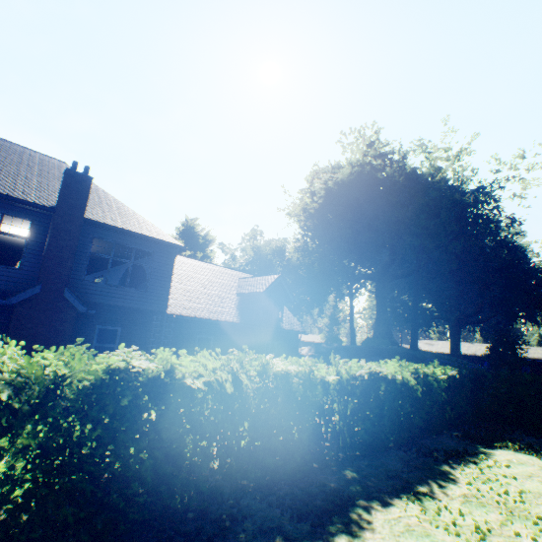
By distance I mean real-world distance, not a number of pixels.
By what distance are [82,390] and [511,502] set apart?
886 centimetres

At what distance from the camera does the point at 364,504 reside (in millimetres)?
5985

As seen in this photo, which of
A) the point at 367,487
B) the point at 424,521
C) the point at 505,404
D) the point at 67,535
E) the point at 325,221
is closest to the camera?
the point at 67,535

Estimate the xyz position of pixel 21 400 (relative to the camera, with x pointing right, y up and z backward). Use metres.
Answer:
(-3.01, -1.56, -3.68)

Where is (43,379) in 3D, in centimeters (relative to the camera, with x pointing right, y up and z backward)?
(-297, -142, -399)

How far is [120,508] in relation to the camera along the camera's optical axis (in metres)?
4.44

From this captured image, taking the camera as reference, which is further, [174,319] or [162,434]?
[174,319]

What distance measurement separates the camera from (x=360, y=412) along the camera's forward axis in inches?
350

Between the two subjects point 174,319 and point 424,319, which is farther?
point 424,319

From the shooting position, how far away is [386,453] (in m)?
9.10

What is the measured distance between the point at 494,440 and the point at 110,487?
12.9 m

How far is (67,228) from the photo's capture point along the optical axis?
12.1 m

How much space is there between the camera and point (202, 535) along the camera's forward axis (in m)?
4.47

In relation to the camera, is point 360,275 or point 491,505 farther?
point 360,275

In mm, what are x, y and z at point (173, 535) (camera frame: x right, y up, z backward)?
(-1355, -3670, -4396)

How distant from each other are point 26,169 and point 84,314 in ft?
24.0

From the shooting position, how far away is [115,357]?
15.3 feet

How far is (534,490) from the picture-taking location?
25.2 ft

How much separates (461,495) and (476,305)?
52.2 metres

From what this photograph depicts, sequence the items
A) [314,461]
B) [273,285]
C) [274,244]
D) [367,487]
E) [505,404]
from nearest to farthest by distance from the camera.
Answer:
[367,487]
[314,461]
[505,404]
[273,285]
[274,244]

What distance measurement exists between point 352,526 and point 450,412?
391 inches

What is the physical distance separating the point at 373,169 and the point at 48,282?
121ft

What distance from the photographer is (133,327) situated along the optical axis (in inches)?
560
